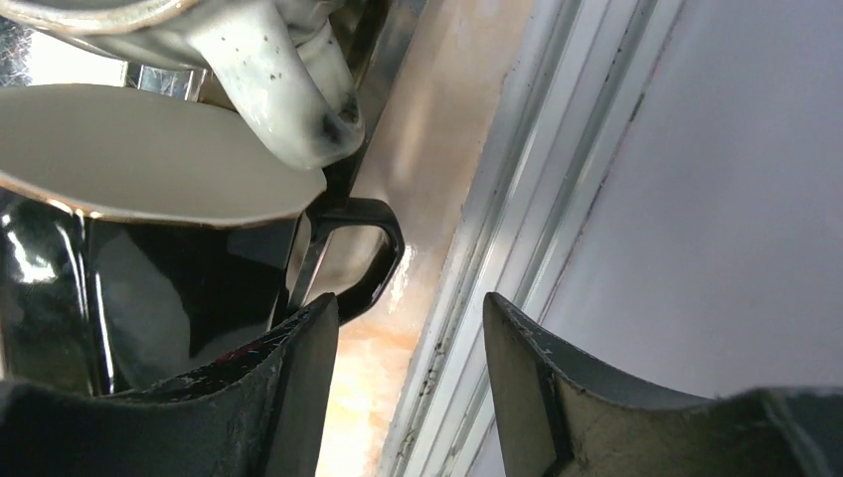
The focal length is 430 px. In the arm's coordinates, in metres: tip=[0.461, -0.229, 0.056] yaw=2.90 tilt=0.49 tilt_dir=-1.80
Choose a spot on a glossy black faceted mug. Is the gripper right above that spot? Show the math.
Glossy black faceted mug: pixel (156, 211)
Where the gripper would land: (412, 261)
Offset right in the picture ≈ -0.053 m
Offset up in the picture ≈ 0.046 m
Picture right, in the arm's axes = (cos(yaw), sin(yaw)) = (cos(2.90), sin(2.90)) = (-0.971, 0.239)
Picture up, in the arm's axes = (-sin(yaw), cos(yaw)) = (-0.239, -0.971)
Move = offset right × picture right + offset up × picture up = -0.053 × (-0.971, 0.239) + 0.046 × (-0.239, -0.971) = (0.040, -0.057) m
New position = tip + move = (0.461, -0.229) + (0.040, -0.057) = (0.501, -0.286) m
Distance to move = √(0.040² + (-0.057)²) = 0.070 m
Lined up (within 0.02 m)? 0.070 ≥ 0.02, so no
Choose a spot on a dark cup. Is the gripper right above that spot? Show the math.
Dark cup: pixel (132, 297)
Where the gripper would land: (412, 261)
Offset right in the picture ≈ -0.062 m
Offset up in the picture ≈ 0.026 m (measured parallel to the ground, though from here the point appears below the landing spot)
Picture right, in the arm's axes = (cos(yaw), sin(yaw)) = (cos(2.90), sin(2.90)) = (-0.971, 0.239)
Picture up, in the arm's axes = (-sin(yaw), cos(yaw)) = (-0.239, -0.971)
Move = offset right × picture right + offset up × picture up = -0.062 × (-0.971, 0.239) + 0.026 × (-0.239, -0.971) = (0.054, -0.040) m
New position = tip + move = (0.461, -0.229) + (0.054, -0.040) = (0.515, -0.269) m
Distance to move = √(0.054² + (-0.040)²) = 0.067 m
Lined up (within 0.02 m)? 0.067 ≥ 0.02, so no
